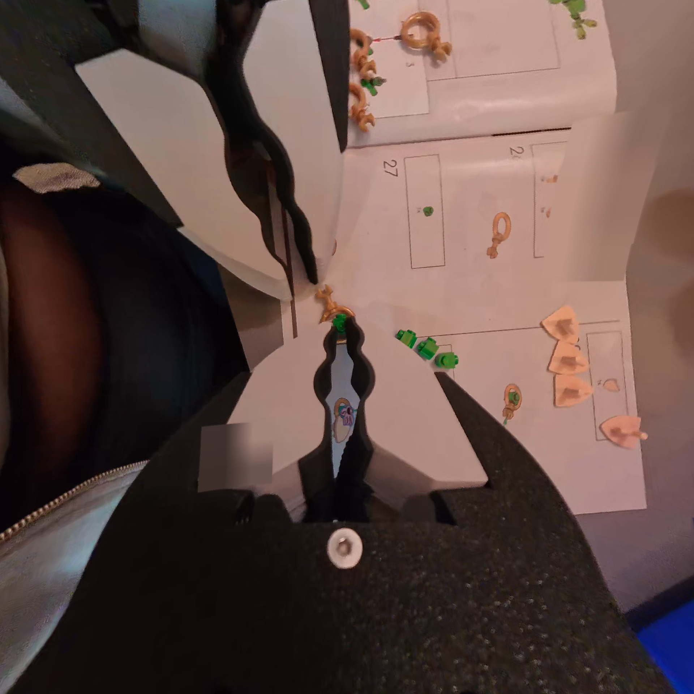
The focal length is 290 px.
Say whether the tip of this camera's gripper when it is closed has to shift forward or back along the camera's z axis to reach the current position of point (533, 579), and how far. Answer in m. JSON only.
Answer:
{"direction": "back", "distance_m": 0.097}

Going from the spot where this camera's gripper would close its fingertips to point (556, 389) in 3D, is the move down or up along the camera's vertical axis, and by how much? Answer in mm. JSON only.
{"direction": "down", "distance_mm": 32}

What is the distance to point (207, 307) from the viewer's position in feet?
0.916

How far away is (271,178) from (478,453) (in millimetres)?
154

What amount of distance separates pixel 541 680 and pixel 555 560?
1.9 centimetres

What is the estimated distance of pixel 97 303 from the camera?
0.634ft

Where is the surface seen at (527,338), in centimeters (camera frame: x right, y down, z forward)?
(9.2, -0.4, 14.8)

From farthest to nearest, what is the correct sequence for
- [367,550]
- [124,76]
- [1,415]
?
[1,415]
[124,76]
[367,550]

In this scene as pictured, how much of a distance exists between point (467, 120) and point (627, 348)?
0.141m

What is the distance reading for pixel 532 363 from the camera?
0.148m

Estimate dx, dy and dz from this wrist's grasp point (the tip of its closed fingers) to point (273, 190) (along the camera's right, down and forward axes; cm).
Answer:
(-3.6, -7.0, 0.6)

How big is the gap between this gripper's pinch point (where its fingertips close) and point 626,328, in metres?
0.143

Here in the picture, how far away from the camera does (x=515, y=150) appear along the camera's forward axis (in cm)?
14.8

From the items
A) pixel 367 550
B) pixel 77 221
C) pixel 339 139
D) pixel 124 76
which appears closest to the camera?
pixel 367 550

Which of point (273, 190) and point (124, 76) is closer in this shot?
point (124, 76)

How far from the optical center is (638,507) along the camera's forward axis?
0.481 ft

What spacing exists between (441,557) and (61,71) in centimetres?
13.2

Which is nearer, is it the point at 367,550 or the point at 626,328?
the point at 367,550

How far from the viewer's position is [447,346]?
148mm

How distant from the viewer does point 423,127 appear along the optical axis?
148mm

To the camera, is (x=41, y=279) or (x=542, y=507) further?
(x=41, y=279)

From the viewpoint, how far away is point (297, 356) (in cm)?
10.1

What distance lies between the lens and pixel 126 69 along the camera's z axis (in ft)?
0.240

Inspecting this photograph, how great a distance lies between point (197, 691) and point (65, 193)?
332mm

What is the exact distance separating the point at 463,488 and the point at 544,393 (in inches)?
4.49

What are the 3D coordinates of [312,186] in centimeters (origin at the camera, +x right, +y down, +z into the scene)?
(-1.3, -6.1, 11.1)

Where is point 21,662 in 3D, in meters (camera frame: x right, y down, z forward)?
(-0.122, 0.118, 0.109)
